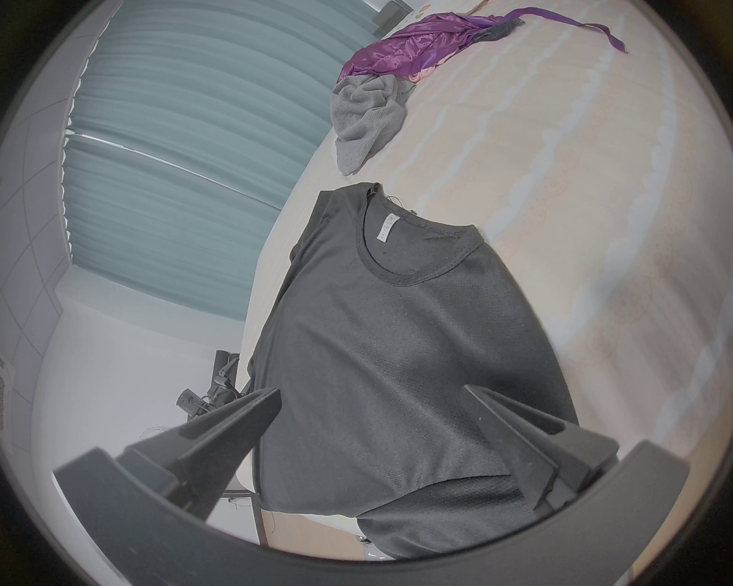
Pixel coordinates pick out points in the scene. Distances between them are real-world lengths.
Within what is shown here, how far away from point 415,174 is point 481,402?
22.6cm

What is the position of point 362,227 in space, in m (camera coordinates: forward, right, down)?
(0.241, -0.005, -0.082)

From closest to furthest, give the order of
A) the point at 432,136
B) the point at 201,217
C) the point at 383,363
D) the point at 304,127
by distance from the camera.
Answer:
the point at 383,363, the point at 432,136, the point at 304,127, the point at 201,217

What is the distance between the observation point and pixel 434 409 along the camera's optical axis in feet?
0.37

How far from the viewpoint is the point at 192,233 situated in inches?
54.73

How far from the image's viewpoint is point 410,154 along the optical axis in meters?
0.22

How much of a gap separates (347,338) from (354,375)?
41 millimetres

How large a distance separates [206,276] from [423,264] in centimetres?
235.4

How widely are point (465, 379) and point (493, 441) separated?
0.05 m

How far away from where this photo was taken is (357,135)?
0.28 m

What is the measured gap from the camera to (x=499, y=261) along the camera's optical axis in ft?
0.36

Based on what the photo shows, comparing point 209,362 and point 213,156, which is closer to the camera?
point 213,156

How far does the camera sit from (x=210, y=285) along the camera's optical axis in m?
1.84

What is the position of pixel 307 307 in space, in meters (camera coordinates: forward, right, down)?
(0.311, -0.094, 0.024)

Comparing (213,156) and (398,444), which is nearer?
(398,444)

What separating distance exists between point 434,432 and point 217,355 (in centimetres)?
258.8

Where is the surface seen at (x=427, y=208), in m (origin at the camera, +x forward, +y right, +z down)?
(0.175, 0.059, -0.081)

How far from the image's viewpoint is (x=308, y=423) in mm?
224

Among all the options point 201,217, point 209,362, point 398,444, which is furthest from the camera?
point 209,362

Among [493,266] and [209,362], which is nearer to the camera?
[493,266]

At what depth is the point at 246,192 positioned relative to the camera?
133.0 cm

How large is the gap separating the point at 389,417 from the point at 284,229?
0.82 metres

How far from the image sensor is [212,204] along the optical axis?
129.9cm
